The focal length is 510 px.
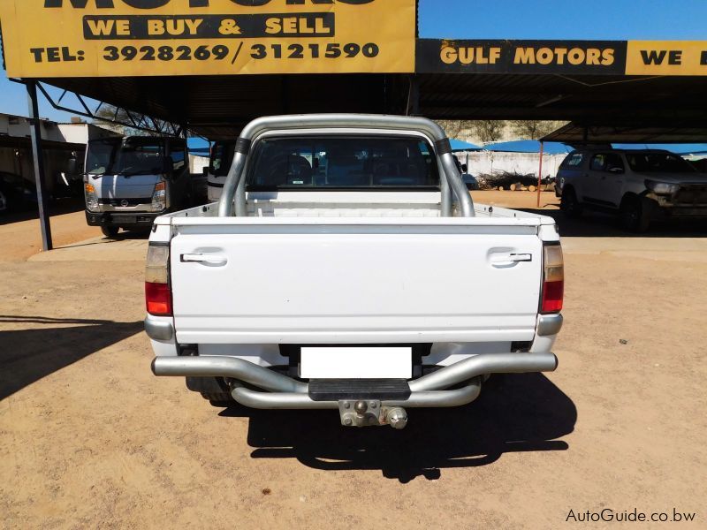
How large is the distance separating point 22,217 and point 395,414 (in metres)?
17.2

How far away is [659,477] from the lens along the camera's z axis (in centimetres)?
265

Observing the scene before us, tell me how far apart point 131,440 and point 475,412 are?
2.14 metres

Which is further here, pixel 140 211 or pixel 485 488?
pixel 140 211

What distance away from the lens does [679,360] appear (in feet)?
13.9

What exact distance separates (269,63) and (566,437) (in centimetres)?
742

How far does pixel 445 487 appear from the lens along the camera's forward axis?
8.49 ft

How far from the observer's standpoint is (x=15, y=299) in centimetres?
619

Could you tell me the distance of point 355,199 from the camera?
3.95m

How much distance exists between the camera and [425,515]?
2.37 metres

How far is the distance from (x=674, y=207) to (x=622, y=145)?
1526 cm

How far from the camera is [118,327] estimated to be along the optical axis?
5.11 meters

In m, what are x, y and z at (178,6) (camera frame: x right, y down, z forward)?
(-2.82, -4.18, 8.33)

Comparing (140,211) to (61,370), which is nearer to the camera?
(61,370)

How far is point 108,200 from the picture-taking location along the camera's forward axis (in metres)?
10.5

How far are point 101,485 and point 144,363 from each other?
1683mm

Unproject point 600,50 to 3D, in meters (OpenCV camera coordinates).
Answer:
(4.02, -3.49, 8.38)

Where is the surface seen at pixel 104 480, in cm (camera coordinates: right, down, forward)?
(-127, 110, 263)

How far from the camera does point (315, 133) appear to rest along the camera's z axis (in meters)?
3.72

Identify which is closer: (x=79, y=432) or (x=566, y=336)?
(x=79, y=432)

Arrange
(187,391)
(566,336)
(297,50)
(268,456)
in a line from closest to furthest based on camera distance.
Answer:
(268,456)
(187,391)
(566,336)
(297,50)

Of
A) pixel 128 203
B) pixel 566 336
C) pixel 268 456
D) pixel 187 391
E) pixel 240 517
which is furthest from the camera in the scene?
pixel 128 203

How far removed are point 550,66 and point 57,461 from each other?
336 inches
